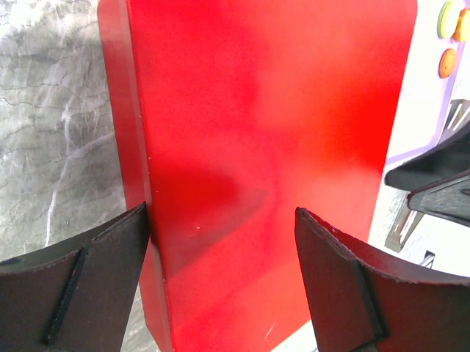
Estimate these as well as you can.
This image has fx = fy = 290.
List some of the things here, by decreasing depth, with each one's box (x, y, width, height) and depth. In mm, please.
orange round cookie: [438, 48, 18, 30]; 420 mm
green round slice: [438, 0, 24, 39]; 377 mm

